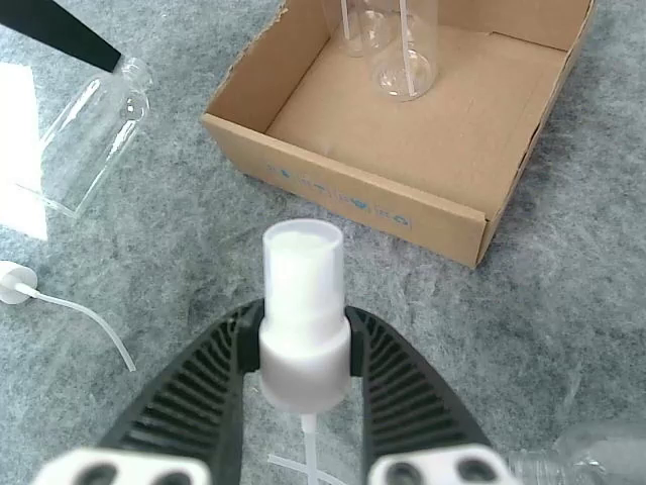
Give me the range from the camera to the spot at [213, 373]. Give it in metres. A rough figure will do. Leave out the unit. 0.10
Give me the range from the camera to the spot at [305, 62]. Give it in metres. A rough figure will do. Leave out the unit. 0.32
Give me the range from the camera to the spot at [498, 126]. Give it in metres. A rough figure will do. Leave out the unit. 0.28
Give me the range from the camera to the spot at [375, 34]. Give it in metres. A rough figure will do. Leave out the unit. 0.28
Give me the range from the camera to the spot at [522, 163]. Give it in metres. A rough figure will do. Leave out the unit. 0.23
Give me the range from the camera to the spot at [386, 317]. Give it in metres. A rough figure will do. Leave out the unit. 0.24
